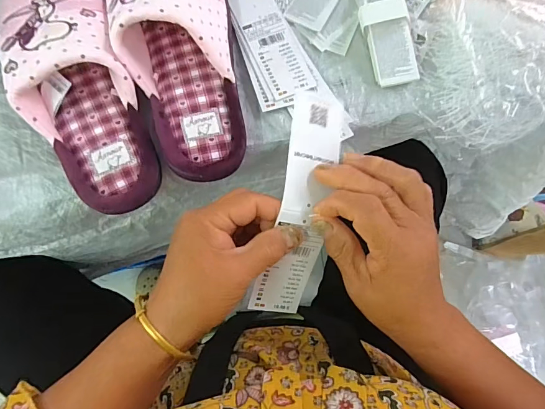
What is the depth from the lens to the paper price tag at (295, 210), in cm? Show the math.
Opposite edges: (326, 96), (276, 311)
Actual size across the line of sight: about 17.8 cm
Size in the image = sqrt((326 - 276)^2 + (311 - 96)^2) = 221 px
Focal length: about 380 px
Depth = focal length * actual size / size in the image = 380 * 17.8 / 221 = 30.6 cm
